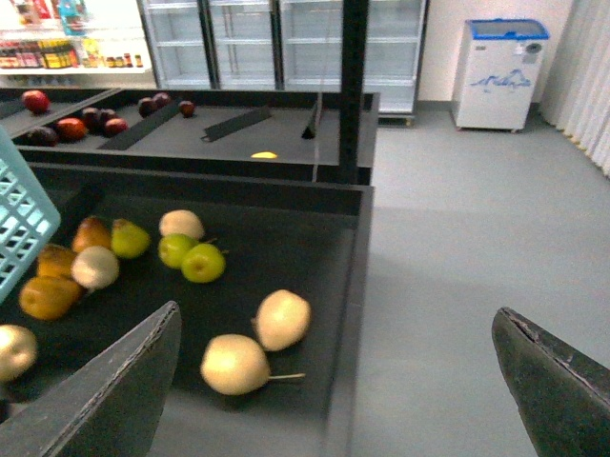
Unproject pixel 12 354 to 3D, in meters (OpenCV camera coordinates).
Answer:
(-0.403, 0.168, 0.517)

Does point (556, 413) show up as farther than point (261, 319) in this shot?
No

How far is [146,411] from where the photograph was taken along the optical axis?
8.2 centimetres

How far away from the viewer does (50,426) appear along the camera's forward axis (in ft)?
0.198

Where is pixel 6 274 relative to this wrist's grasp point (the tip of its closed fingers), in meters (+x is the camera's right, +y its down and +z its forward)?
(-0.384, 0.030, 0.373)

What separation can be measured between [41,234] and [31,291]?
0.118 m

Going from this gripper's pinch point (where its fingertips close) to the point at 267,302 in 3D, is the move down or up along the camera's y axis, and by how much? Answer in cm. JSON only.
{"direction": "down", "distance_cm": 9.0}

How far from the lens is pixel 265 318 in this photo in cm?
58.2

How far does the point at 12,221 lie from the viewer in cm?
46.0

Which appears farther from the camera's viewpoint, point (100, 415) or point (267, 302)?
point (267, 302)

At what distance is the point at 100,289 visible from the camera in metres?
0.710

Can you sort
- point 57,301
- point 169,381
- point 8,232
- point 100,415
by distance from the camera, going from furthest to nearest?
point 57,301 → point 8,232 → point 169,381 → point 100,415

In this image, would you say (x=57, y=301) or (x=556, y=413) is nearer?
(x=556, y=413)

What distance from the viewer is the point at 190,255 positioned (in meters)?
0.703

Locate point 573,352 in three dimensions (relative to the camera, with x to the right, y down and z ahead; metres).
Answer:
(0.056, 0.025, 0.079)

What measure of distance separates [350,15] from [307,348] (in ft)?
1.895

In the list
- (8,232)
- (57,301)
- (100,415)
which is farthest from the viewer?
(57,301)

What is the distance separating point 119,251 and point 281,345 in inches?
15.68

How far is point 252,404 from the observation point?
0.517m

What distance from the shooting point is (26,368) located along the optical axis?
0.538 m

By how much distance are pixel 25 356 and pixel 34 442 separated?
606 millimetres

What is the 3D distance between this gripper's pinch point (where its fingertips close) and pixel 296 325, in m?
0.495

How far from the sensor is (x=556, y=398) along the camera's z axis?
0.254 ft

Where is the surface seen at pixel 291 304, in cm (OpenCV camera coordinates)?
(-2.2, 11.2, 59.9)

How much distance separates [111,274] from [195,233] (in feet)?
0.568

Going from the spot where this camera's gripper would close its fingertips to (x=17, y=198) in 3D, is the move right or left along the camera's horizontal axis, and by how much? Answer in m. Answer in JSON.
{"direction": "left", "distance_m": 0.358}
